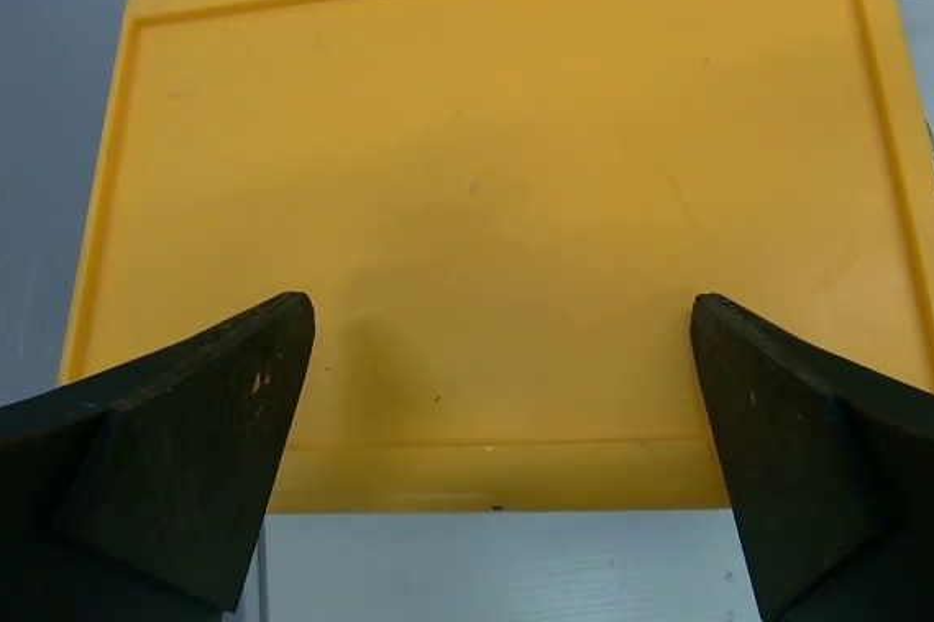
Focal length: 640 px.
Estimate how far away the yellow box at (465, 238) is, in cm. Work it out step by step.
Physical size ≈ 22.9 cm
Edge pixels: (75, 298), (932, 168)
Apparent size = √((932 − 75)² + (298 − 168)²) = 867 px
Depth = focal length × physical size ÷ apparent size = 640 × 22.9 ÷ 867 = 16.9 cm
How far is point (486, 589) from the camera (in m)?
0.355
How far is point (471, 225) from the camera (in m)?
0.170
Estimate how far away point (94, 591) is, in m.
0.078
